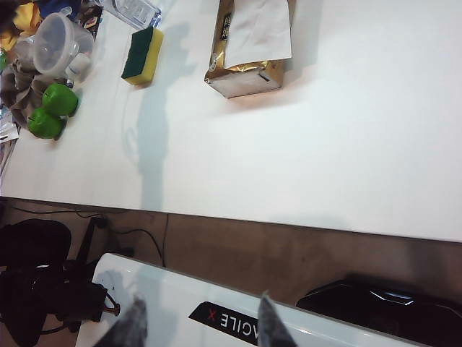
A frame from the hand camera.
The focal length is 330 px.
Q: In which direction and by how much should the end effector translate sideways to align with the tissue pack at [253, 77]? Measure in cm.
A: Right: 2.4 centimetres.
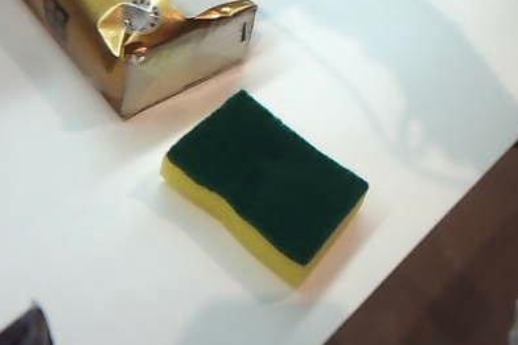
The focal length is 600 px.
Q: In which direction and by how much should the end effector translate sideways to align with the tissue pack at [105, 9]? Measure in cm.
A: Left: 12.9 centimetres.
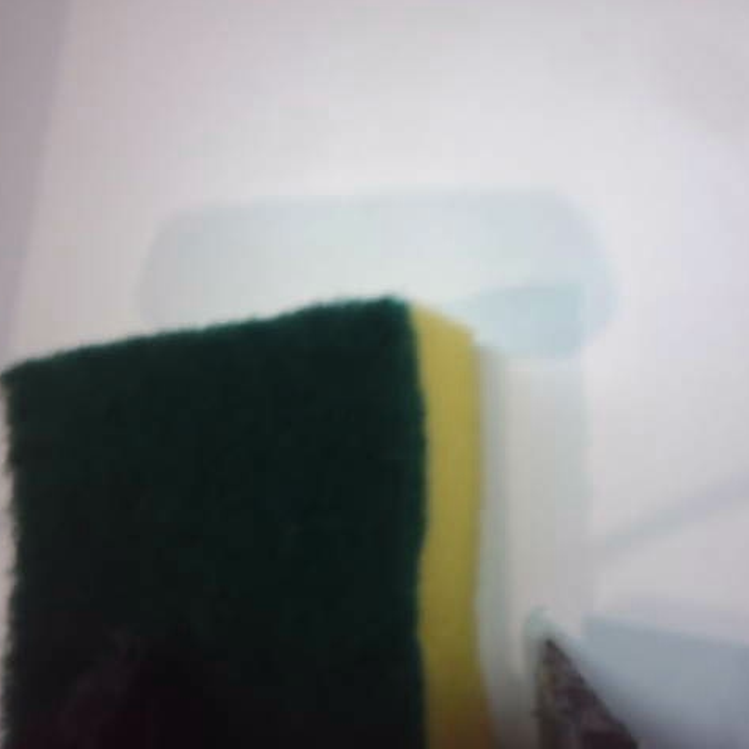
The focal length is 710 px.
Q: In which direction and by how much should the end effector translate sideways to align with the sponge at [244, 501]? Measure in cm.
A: Left: 1.3 centimetres.
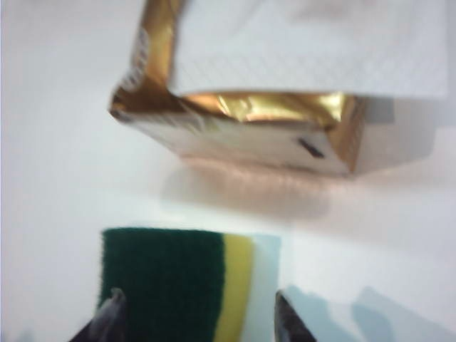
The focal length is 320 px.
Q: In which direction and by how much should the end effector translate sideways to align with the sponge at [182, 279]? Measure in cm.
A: Left: 1.3 centimetres.
